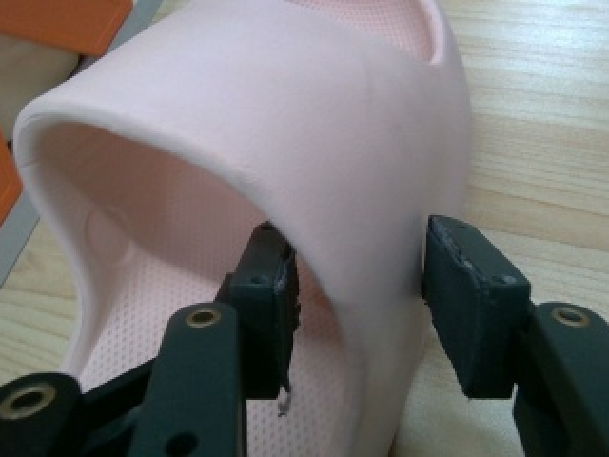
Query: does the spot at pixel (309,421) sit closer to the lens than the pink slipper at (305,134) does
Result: no
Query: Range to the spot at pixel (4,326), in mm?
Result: 164
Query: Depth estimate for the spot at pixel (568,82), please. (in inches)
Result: 6.0
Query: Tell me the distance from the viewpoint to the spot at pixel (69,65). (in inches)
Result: 7.9
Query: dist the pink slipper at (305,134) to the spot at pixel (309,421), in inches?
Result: 2.8
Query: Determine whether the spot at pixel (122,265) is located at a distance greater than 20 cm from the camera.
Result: no
